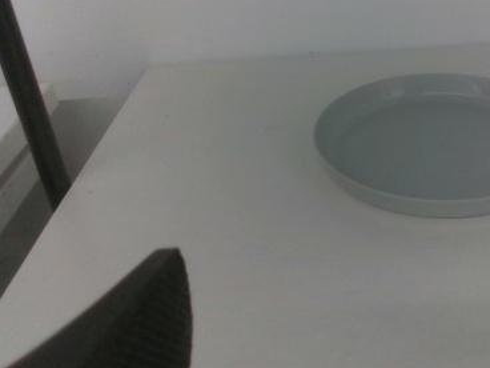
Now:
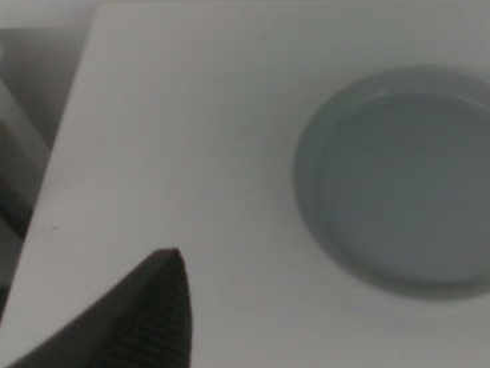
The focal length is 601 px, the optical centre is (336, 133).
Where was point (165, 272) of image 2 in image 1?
on the gripper
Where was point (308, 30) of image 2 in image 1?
[327, 72]
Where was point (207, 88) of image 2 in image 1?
[237, 107]
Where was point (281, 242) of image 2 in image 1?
[302, 193]
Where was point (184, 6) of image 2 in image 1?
[220, 65]
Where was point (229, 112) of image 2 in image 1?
[256, 119]
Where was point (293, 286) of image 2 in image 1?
[313, 220]
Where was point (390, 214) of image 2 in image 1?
[406, 169]
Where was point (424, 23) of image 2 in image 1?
[429, 64]
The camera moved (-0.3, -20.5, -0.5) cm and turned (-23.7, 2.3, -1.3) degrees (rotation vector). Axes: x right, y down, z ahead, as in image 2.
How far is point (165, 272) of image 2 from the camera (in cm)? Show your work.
Same point in image 1: it moves with the camera, so can't triangulate
Depth ≈ 10.4 cm
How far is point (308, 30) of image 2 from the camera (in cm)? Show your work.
Same point in image 1: (327, 72)
Lens distortion: small
Corrected for the turn = (327, 72) rotated by (23.7, -2.3, 1.3) degrees = (304, -208)
Disparity in y = -208 - 30 = -238 px
Pixels from centre = -208 - 133 = -341 px
Depth = (focal length · move down - pixels from centre · move ahead) / disparity = (601 · (-20.5) - (-341) · (-0.5)) / (-238) = (-12320.5 - 170.5) / (-238) = -12491 / (-238) = 52.5 cm
